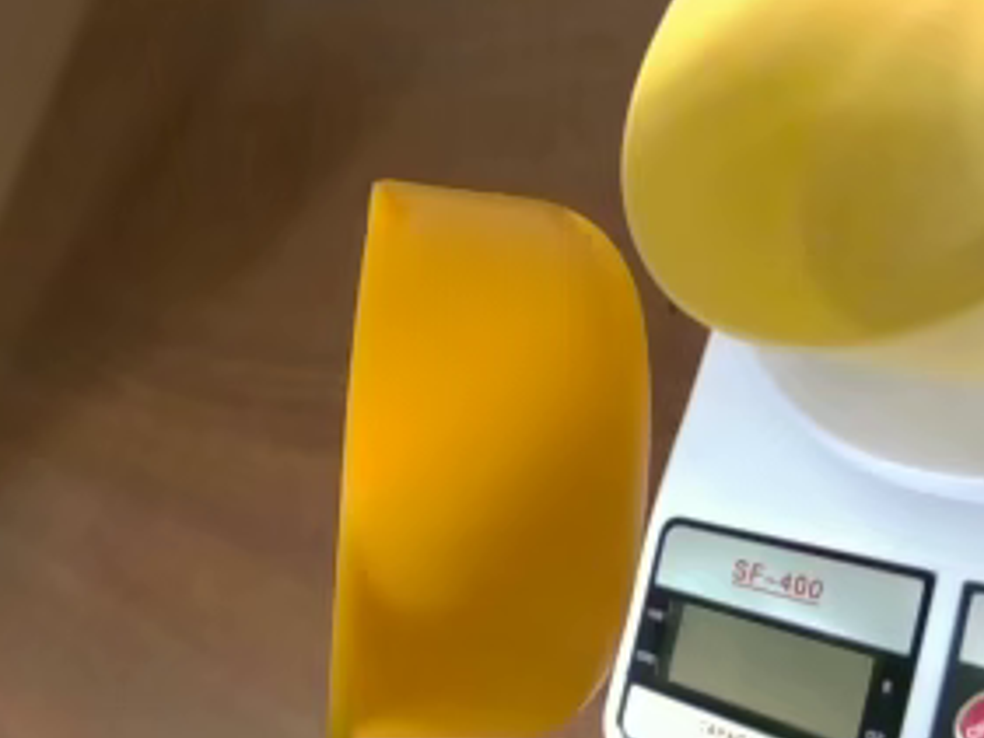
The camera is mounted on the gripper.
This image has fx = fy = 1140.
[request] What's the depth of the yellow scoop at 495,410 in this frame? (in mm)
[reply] 99 mm.
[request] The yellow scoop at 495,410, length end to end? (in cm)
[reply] 5.1 cm.
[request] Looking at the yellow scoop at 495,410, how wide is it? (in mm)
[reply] 27 mm.
